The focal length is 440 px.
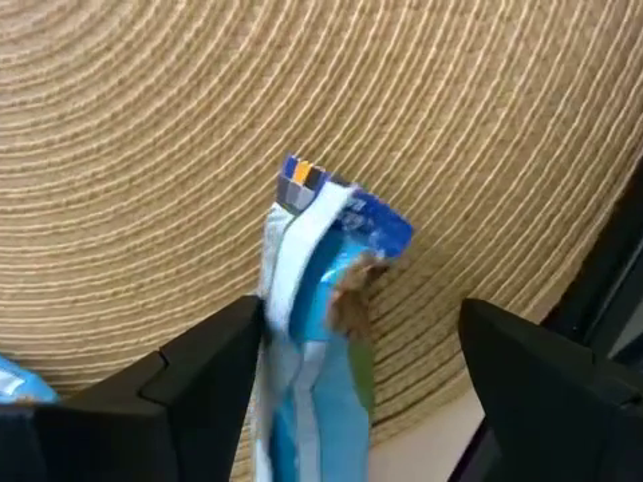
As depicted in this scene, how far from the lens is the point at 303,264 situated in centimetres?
9.6

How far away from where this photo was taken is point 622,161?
0.11 m

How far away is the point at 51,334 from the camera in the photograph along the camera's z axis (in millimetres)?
131

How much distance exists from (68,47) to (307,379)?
10.4 centimetres

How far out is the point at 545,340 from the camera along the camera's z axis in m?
0.08

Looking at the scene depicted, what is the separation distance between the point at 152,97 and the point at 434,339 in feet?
0.34

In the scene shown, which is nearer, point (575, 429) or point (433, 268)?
point (575, 429)

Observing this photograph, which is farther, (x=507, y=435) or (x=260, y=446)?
(x=260, y=446)

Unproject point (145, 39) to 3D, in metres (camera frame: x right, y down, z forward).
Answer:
(-0.045, -0.052, 0.112)

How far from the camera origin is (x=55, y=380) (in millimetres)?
134

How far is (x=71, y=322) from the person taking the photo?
0.13 meters

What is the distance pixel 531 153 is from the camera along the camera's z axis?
0.11m

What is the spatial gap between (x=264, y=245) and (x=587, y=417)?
79 millimetres

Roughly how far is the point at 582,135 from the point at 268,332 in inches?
3.75

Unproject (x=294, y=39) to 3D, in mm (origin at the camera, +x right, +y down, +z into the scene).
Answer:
(-7, -51, 109)

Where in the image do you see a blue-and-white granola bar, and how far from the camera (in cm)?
(323,287), 9.7 cm

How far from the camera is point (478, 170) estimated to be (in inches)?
4.50

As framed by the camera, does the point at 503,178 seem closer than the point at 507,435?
No
